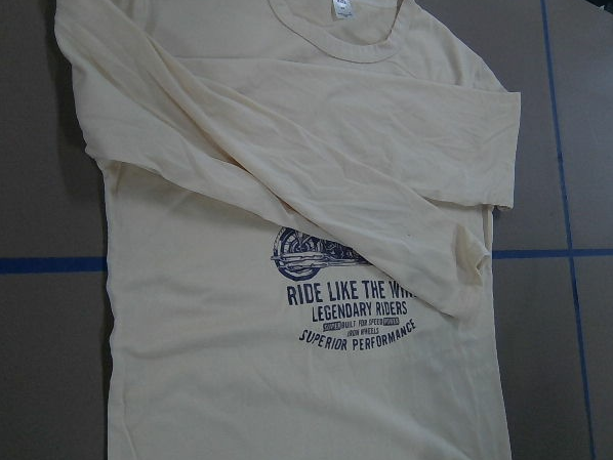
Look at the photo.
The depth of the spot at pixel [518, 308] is 56 cm.
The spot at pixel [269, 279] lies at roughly 39 cm from the camera.
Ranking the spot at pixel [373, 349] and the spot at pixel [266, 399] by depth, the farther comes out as the spot at pixel [373, 349].
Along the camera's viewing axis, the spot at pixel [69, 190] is 33 cm out.
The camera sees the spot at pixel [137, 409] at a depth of 33 cm.
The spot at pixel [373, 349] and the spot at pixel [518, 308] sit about 23 cm from each other.
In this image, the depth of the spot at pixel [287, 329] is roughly 39 cm.
